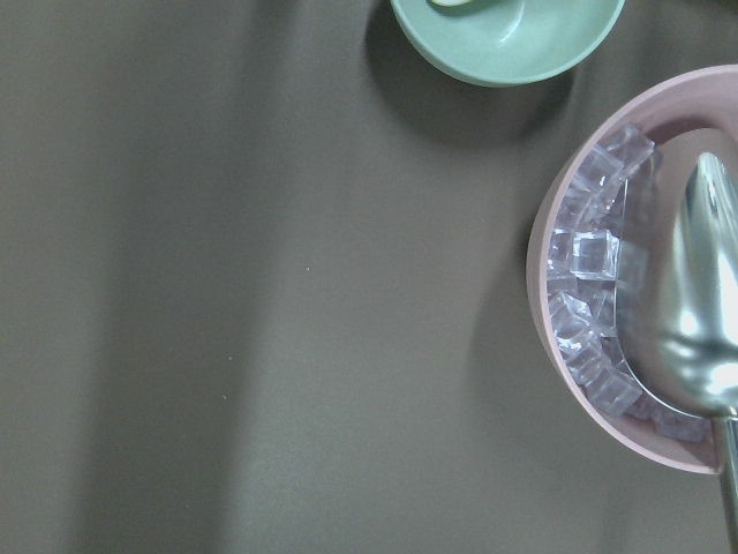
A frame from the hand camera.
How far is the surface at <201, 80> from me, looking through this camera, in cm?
Depth: 33.2 cm.
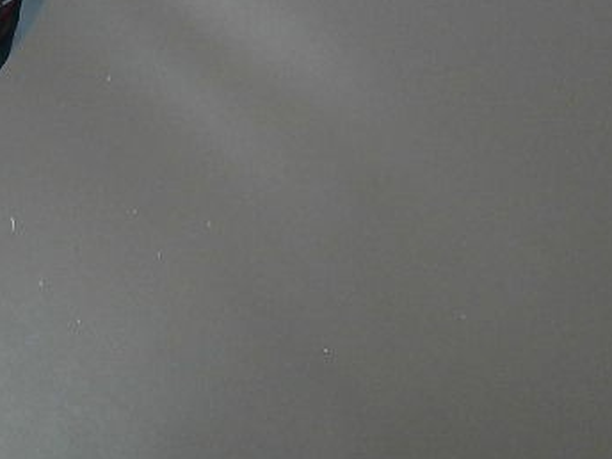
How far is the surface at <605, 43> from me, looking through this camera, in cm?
Depth: 35.2 cm.
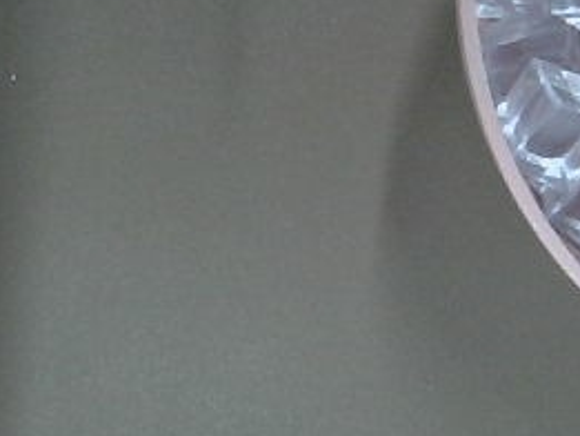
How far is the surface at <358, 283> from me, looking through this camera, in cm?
Depth: 32.0 cm.
